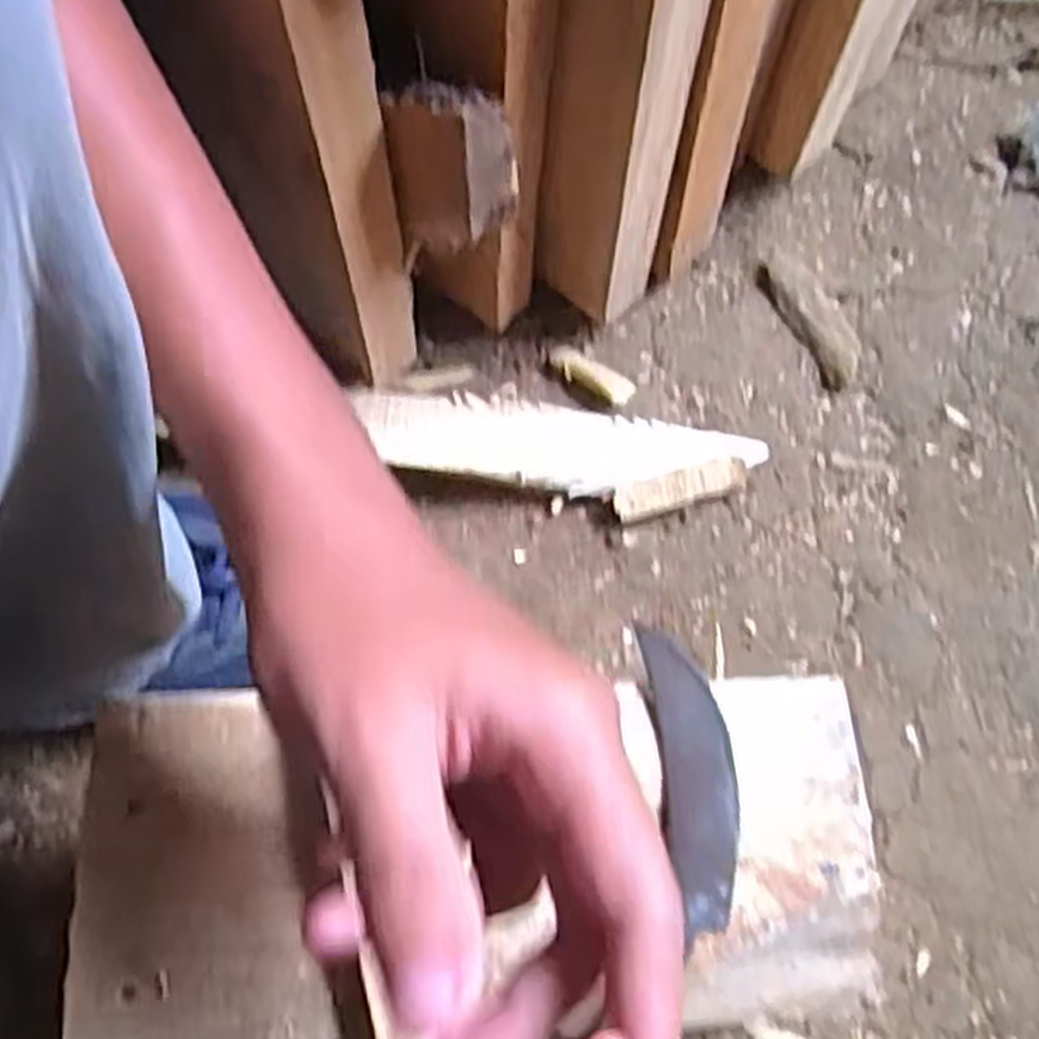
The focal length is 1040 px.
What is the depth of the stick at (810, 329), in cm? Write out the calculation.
Edges: (772, 255), (854, 381)
Actual span ~ 8.1 cm
Apparent span = sqrt((854 - 772)**2 + (381 - 255)**2) = 150 px
Distance = focal length * actual span / apparent span = 1040 * 8.1 / 150 = 56.2 cm
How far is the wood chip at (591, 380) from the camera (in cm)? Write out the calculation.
Edges: (548, 351), (632, 398)
Actual span ~ 5.1 cm
Apparent span = sqrt((632 - 548)**2 + (398 - 351)**2) = 96 px
Distance = focal length * actual span / apparent span = 1040 * 5.1 / 96 = 55.2 cm
